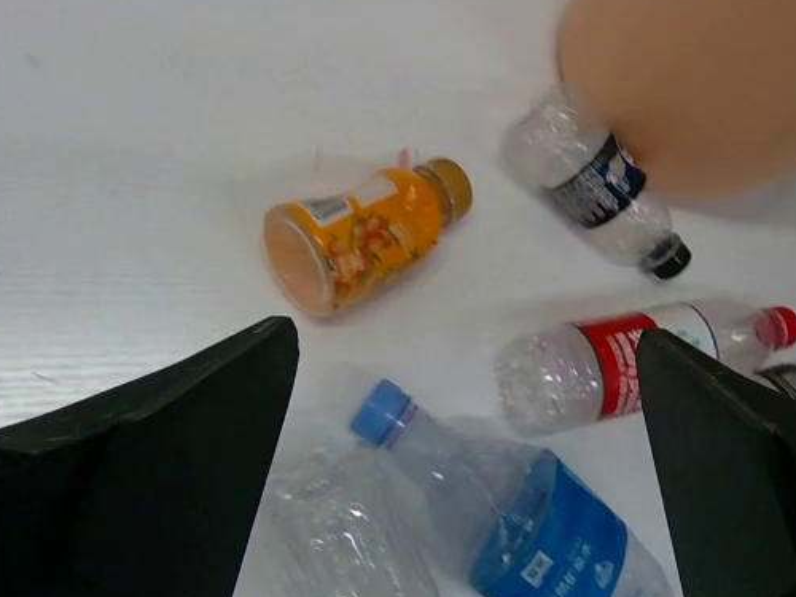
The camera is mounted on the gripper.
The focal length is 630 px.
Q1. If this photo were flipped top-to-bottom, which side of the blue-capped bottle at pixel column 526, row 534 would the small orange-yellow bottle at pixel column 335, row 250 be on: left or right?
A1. Left.

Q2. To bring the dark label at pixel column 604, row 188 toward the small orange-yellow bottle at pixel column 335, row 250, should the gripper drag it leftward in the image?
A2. Yes.

